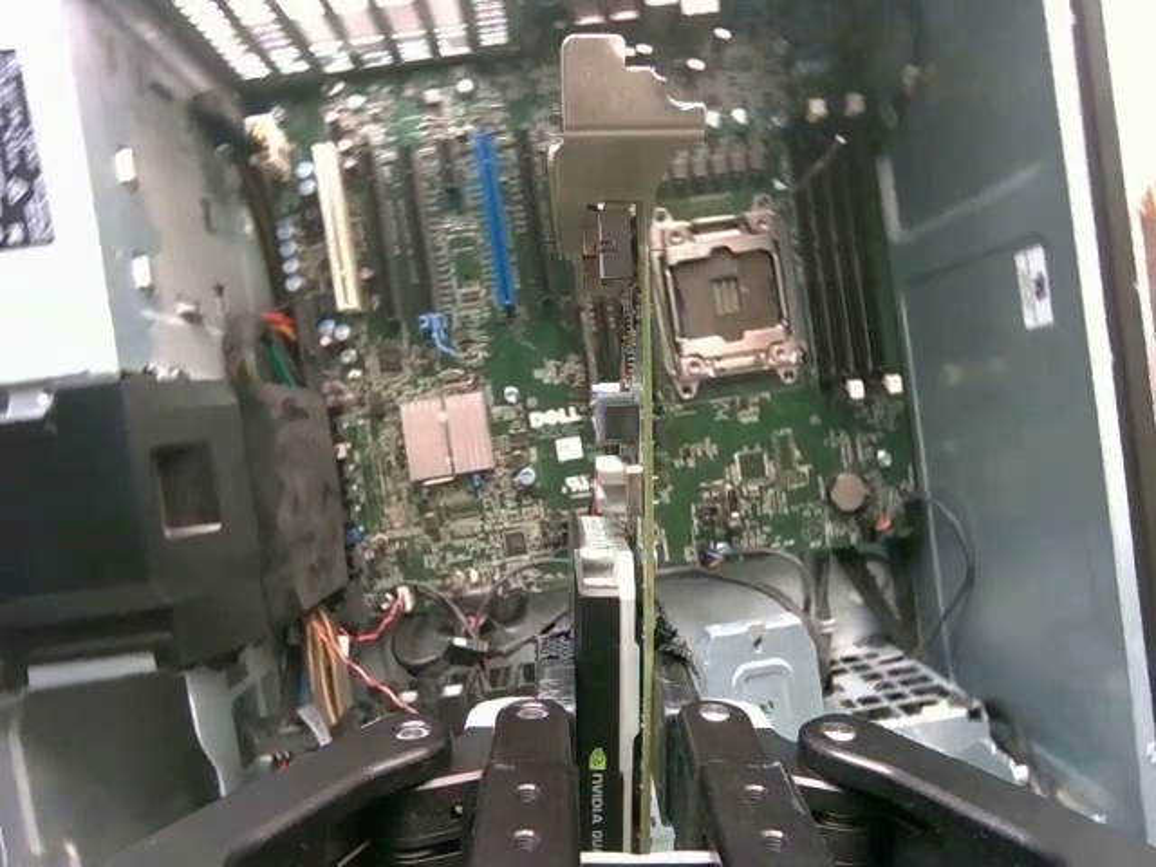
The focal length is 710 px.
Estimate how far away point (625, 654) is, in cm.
12.4
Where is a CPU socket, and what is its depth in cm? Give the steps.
Location: (725, 279)
Endpoints: (717, 217), (736, 375)
Apparent size = √((736 - 717)² + (375 - 217)²) = 159 px
Real size ≈ 8.5 cm
Depth = focal length · real size / apparent size = 710 · 8.5 / 159 = 38.0 cm
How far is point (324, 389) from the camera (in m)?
0.37
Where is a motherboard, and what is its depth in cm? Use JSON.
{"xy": [463, 351], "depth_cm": 37.9}
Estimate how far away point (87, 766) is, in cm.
28.6
